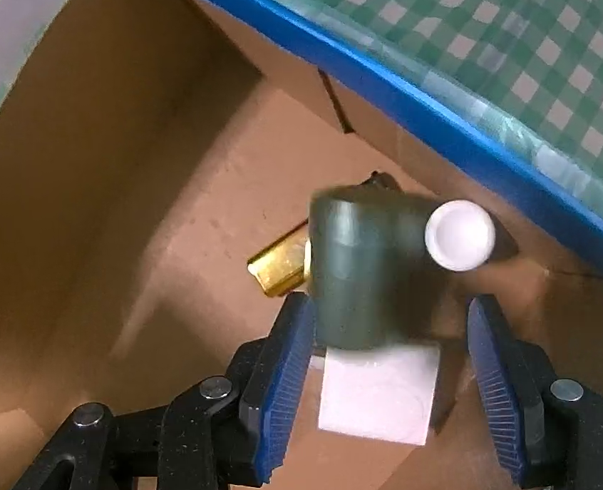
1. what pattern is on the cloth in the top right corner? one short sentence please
it has a green and white checked pattern.
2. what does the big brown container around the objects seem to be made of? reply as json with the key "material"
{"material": "cardboard"}
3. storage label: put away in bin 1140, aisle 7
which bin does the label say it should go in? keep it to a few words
bin 1140
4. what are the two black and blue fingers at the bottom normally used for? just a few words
gripping and picking things up
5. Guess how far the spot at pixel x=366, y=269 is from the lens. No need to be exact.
16 cm
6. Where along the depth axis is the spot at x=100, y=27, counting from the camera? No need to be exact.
16 cm
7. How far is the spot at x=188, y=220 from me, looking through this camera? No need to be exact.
24 cm
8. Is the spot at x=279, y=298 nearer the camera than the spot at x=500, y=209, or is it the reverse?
the spot at x=500, y=209
